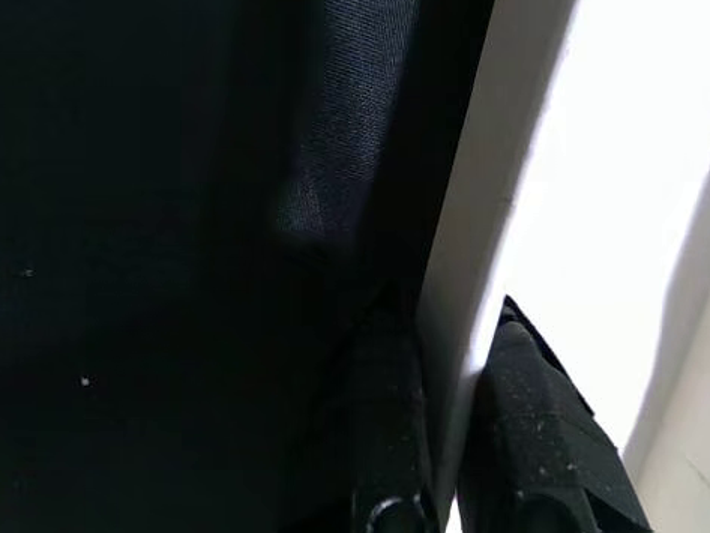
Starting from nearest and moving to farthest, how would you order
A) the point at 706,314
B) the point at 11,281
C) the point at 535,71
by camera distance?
the point at 535,71
the point at 11,281
the point at 706,314

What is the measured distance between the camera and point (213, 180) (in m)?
0.098

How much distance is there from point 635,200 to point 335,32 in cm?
6.9

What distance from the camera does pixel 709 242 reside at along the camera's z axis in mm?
128

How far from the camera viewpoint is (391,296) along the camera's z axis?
0.084 m

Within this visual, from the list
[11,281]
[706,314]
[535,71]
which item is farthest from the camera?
[706,314]

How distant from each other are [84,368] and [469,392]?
0.219 feet

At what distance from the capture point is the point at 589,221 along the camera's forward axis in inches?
4.66

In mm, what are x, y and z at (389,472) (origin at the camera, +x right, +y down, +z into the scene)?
(4, 20, 61)

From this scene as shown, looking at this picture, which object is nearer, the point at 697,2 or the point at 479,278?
the point at 479,278

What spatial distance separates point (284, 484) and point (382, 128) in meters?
0.056

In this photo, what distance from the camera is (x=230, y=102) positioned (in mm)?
93

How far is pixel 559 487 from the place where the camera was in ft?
0.196

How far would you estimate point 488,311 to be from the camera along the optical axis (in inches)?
2.74

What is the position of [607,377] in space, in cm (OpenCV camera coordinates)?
(5.6, 2.5, 13.4)

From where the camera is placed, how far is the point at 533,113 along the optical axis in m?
0.062

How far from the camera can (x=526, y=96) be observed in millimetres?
64

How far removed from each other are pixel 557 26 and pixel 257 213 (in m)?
0.058

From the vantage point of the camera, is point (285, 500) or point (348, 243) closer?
point (285, 500)

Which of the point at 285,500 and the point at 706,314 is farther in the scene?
the point at 706,314

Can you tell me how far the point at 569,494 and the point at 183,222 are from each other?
0.069 metres

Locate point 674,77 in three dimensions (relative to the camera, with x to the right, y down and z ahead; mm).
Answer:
(61, -36, 113)
